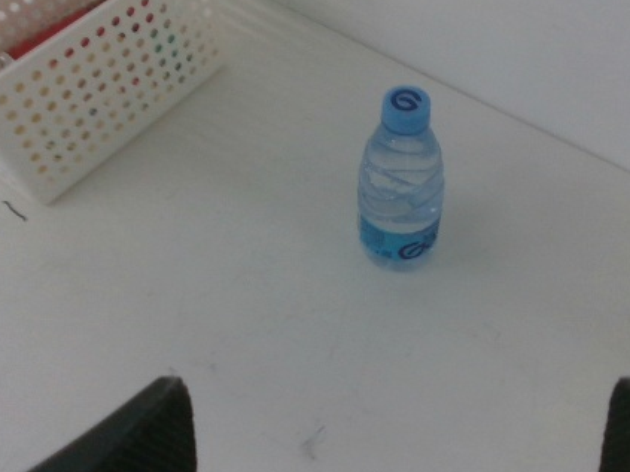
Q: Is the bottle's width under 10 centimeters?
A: Yes.
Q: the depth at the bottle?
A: Its depth is about 47.3 centimeters.
